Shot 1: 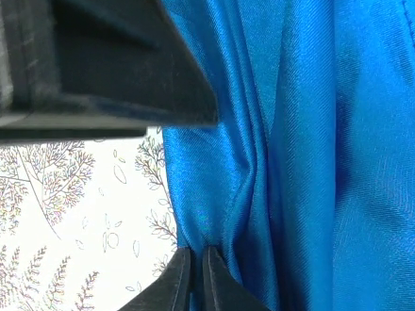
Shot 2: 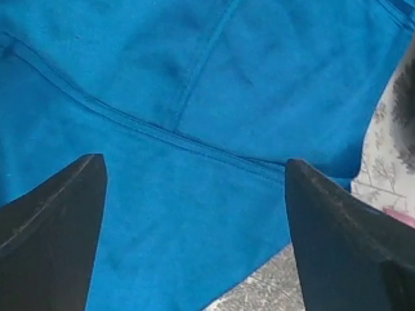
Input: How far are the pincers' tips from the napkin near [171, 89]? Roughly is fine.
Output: 13 cm
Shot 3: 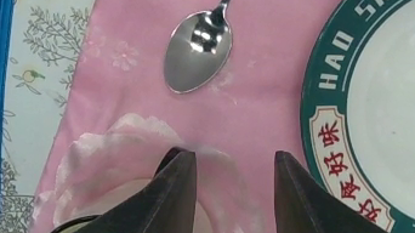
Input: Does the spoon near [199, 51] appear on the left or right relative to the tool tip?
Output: left
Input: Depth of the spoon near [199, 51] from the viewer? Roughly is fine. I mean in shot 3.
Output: 28 cm
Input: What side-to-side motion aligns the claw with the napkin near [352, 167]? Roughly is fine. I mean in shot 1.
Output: right 6 cm
